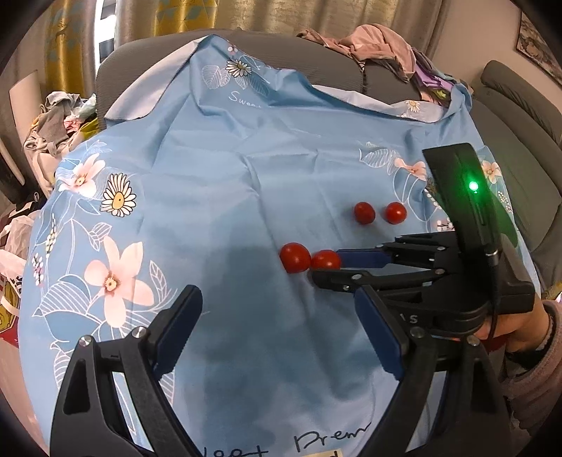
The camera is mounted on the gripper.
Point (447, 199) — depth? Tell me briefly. From where the picture was taken, point (447, 199) is about 3.3in away.
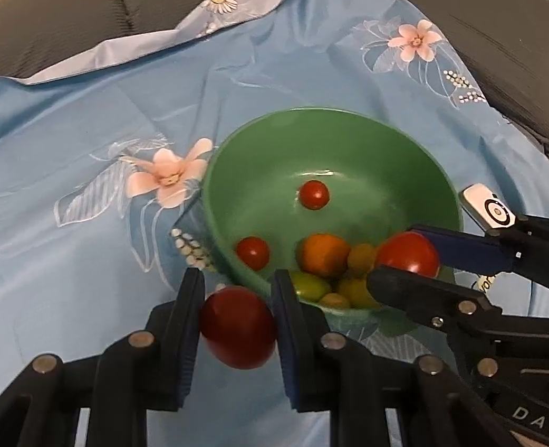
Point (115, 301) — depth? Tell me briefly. From where the picture was taken, point (115, 301) is about 9.7in away.
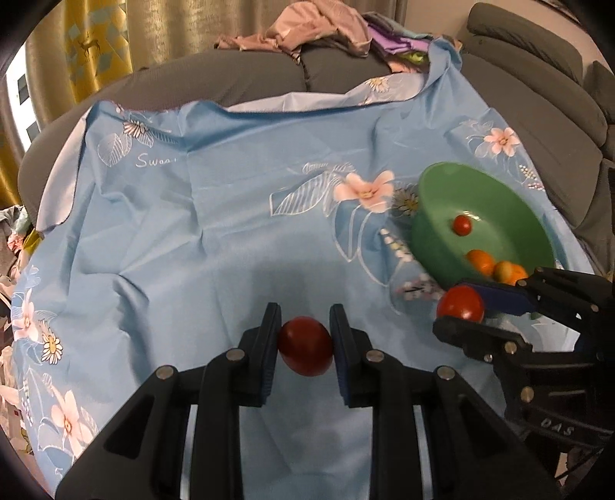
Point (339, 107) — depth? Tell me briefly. From where the picture was taken, point (339, 107) is about 18.8in away.
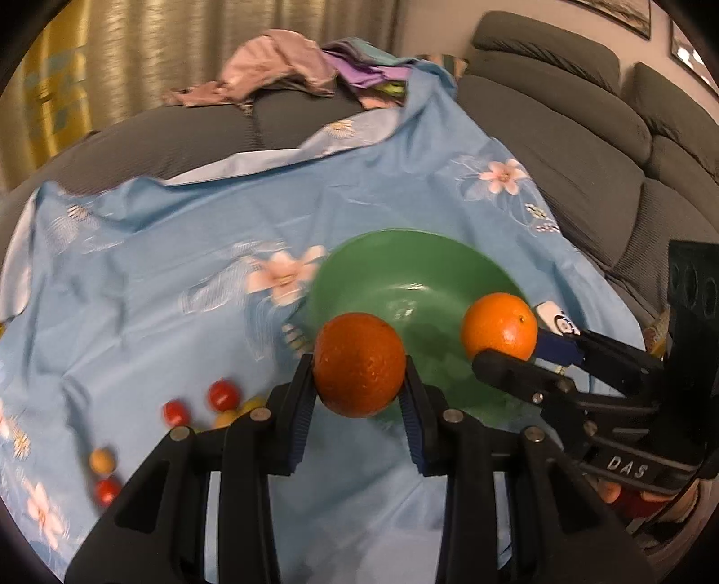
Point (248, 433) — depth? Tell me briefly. From where the picture was taken, point (248, 433) is about 2.6in away.
